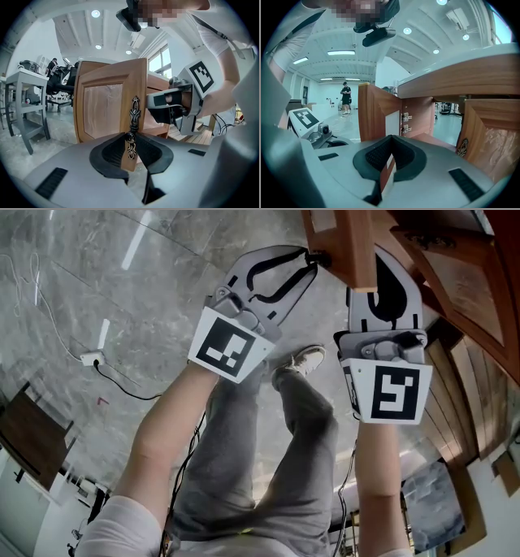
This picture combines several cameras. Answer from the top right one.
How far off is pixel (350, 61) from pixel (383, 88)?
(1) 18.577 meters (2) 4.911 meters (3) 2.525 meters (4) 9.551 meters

3

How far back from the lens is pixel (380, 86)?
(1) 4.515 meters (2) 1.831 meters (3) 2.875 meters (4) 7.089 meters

3

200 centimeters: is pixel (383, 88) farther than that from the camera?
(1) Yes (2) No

1

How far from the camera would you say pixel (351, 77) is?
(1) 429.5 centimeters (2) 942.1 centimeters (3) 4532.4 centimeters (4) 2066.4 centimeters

1

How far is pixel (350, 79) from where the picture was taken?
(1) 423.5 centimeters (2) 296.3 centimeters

1

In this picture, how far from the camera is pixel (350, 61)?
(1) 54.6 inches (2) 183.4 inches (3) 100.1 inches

3

